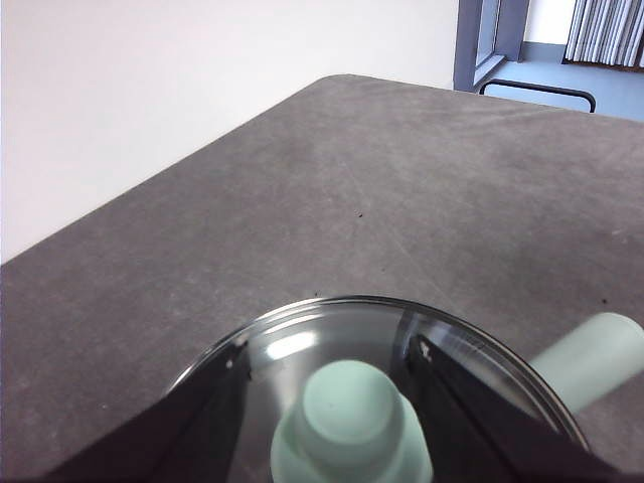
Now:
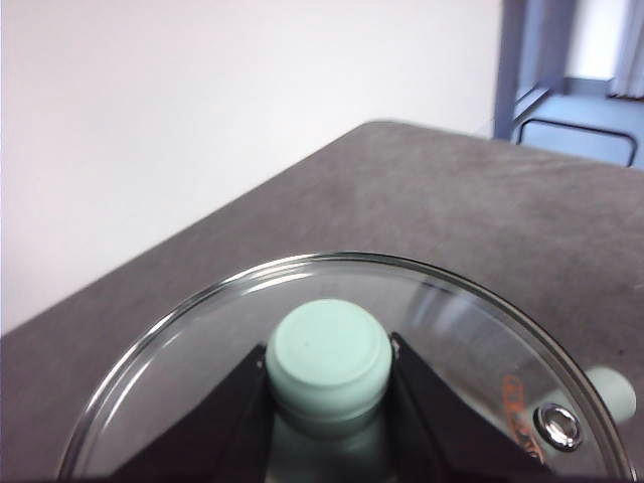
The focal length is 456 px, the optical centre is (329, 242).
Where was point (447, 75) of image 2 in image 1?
[406, 30]
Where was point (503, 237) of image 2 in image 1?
[473, 189]
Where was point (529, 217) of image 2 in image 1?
[499, 168]
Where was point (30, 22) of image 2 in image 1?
out of view
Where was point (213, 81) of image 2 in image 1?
[144, 20]
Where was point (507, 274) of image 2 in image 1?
[479, 226]
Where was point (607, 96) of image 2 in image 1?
[562, 60]
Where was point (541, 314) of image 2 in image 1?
[518, 266]
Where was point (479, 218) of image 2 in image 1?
[447, 171]
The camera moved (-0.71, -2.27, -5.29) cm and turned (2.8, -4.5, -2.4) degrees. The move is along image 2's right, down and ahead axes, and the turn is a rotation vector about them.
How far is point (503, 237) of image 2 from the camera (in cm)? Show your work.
Match in image 1: (473, 189)
Lens distortion: small
With the camera's turn undone = (473, 189) rotated by (-2.8, 4.5, 2.4) degrees = (514, 217)
Disparity in y = 217 − 237 = -20 px
Pixels from centre = 217 − 242 = -25 px
Depth = (focal length × move down − pixels from centre × move ahead) ÷ disparity = (456 × (-2.27) − (-25) × (-5.29)) ÷ (-20) = (-1035.12 − 132.25) ÷ (-20) = -1167.37 ÷ (-20) = 58.4 cm
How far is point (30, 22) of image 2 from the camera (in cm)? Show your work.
Match in image 1: out of view, so can't triangulate
Depth ≈ 42.4 cm
